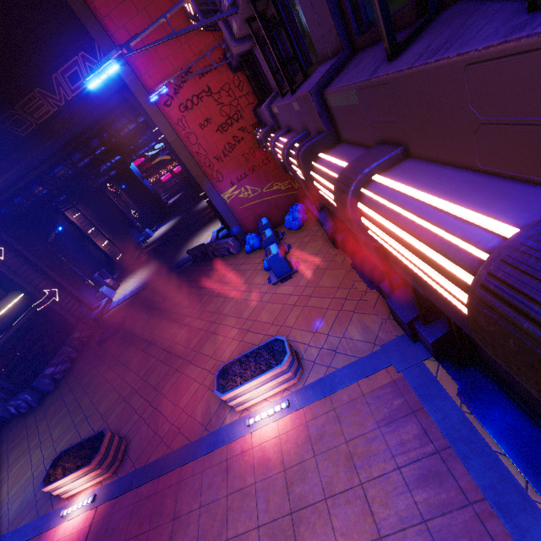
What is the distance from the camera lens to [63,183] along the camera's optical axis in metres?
17.8

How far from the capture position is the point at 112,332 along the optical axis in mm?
15773

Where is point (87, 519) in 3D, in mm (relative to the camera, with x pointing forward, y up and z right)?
(7113, -6546, -4813)

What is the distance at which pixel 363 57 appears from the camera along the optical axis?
2844 millimetres

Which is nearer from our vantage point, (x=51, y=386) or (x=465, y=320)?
(x=465, y=320)

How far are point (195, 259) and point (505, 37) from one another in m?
17.4

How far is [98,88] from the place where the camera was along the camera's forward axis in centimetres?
1238

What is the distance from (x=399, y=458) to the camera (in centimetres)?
469

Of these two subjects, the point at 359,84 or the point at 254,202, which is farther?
the point at 254,202

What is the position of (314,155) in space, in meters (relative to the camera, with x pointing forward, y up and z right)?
(3.80, 1.62, 0.61)

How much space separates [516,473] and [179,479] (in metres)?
6.71

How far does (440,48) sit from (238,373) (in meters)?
7.02

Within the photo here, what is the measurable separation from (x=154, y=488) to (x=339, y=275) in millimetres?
7827

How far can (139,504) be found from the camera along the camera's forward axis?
6.64 metres

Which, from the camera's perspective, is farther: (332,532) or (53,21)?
(53,21)

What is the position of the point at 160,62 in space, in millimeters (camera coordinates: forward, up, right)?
(10883, 8349, -4438)

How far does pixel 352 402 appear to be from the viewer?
5797mm

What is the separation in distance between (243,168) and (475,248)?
13.1 m

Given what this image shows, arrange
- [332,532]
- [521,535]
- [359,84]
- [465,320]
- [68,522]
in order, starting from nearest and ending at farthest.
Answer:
[359,84] < [465,320] < [521,535] < [332,532] < [68,522]

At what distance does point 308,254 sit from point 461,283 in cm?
980

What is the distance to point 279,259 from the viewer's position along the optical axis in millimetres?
10336

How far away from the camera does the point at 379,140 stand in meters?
2.68

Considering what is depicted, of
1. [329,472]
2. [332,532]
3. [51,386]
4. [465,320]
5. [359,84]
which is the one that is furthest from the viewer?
[51,386]
